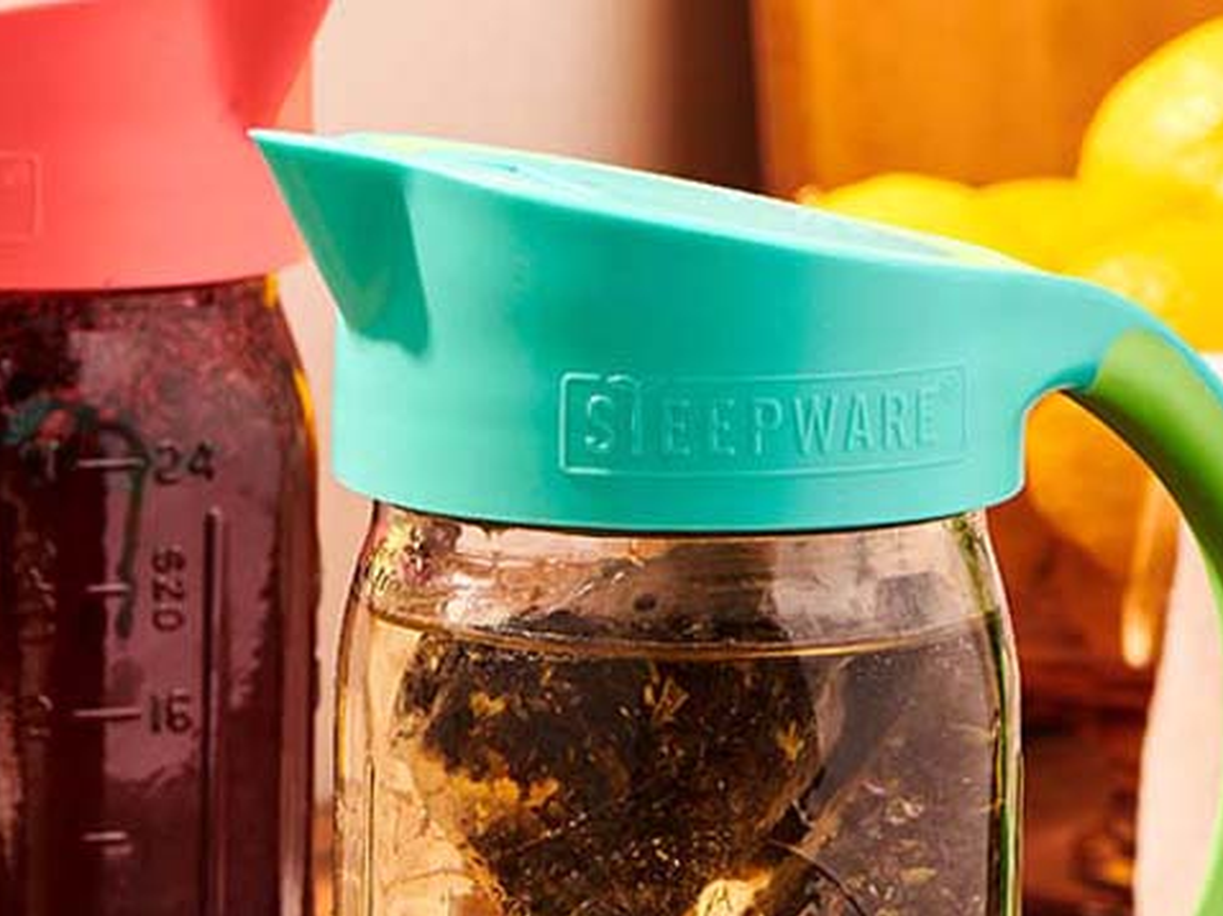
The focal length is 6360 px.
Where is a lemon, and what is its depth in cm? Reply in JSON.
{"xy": [914, 205], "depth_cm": 122.9}
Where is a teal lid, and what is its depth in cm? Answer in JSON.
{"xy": [812, 433], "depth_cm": 86.4}
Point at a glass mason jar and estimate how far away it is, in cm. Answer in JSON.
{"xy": [1, 750], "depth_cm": 103.2}
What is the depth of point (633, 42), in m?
1.41
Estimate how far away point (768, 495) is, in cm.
86.5
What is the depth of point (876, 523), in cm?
87.3
